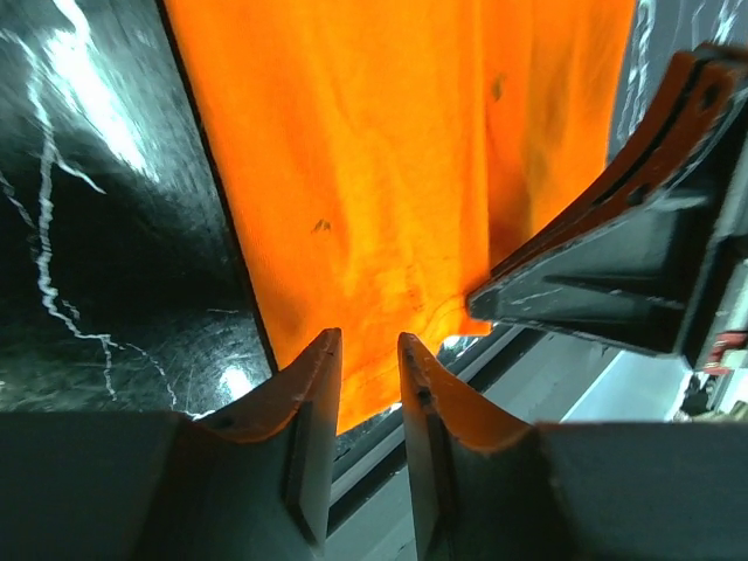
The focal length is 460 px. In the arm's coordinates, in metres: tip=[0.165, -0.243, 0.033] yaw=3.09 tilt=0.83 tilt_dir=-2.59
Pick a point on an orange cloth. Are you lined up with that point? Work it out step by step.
Orange cloth: pixel (395, 140)
Where the gripper would land if lowered vertically: (332, 320)
Offset right in the picture ≈ 0.030 m
Offset up in the picture ≈ 0.059 m
Picture right, in the arm's axes = (cos(yaw), sin(yaw)) = (cos(3.09), sin(3.09)) = (-0.999, 0.052)
Picture up, in the arm's axes = (-sin(yaw), cos(yaw)) = (-0.052, -0.999)
Move = offset right · picture right + offset up · picture up = 0.030 · (-0.999, 0.052) + 0.059 · (-0.052, -0.999) = (-0.033, -0.057) m
New position = tip + move = (0.165, -0.243) + (-0.033, -0.057) = (0.132, -0.300) m
Length of the move = √((-0.033)² + (-0.057)²) = 0.066 m
Lined up (within 0.02 m)? 0.066 ≥ 0.02, so no
